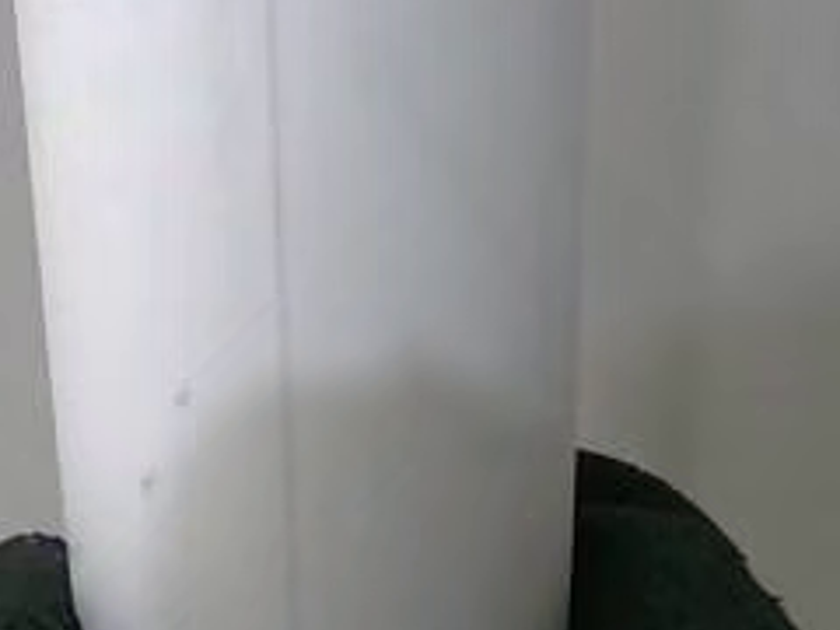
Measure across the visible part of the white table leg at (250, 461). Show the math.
Real size ≈ 2.7 cm
Opposite edges: (61, 461), (572, 461)
Size in the image = 572 - 61 = 511 px
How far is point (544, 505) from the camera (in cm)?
7.4
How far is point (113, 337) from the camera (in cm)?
7.2
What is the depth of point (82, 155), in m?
0.072
